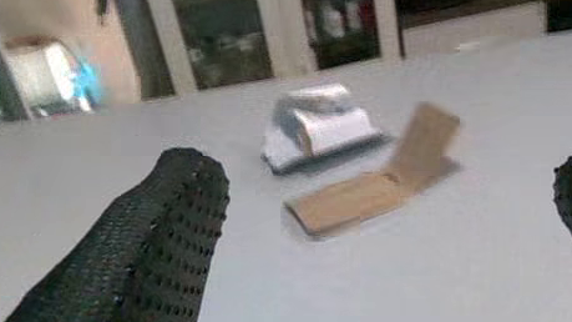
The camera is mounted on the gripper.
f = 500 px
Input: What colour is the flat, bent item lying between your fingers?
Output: Light brown
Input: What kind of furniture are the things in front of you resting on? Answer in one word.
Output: Table
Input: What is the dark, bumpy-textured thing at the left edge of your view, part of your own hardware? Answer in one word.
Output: Gripper
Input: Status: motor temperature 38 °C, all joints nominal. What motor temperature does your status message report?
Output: 38 °C
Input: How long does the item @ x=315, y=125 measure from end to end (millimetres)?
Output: close to 94 millimetres
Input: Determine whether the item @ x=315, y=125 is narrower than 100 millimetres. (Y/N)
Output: Y.
